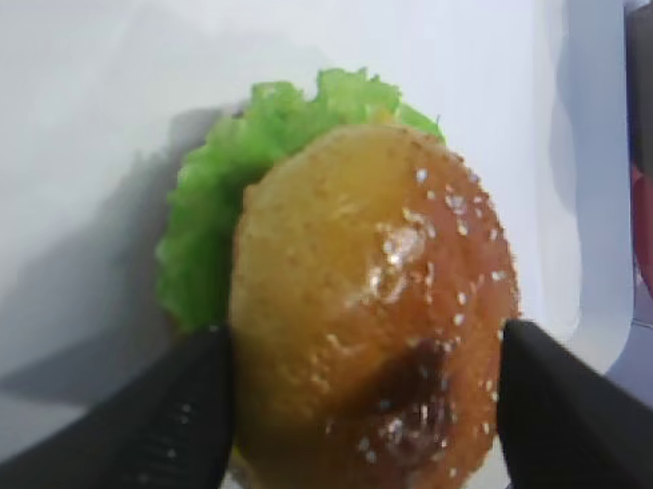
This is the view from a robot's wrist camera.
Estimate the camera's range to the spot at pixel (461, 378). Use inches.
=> 4.8
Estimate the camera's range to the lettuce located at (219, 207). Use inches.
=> 6.0
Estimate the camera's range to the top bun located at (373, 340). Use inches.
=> 4.3
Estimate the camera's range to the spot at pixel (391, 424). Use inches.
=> 4.4
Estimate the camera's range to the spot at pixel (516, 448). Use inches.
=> 4.3
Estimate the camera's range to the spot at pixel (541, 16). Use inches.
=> 11.4
